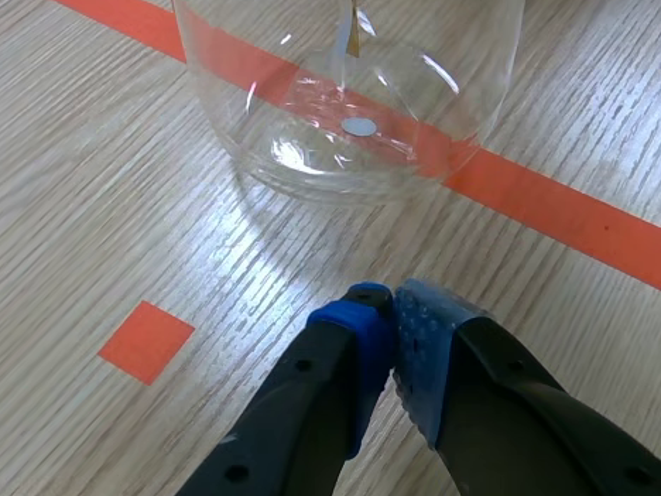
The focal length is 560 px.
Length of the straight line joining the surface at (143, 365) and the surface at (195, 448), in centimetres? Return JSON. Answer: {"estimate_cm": 2.9}
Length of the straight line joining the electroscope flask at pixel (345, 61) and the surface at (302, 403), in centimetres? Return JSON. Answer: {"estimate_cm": 16.0}
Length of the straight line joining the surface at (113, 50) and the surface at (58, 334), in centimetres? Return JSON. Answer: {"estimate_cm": 12.3}
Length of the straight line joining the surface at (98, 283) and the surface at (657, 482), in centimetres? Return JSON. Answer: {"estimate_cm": 15.4}
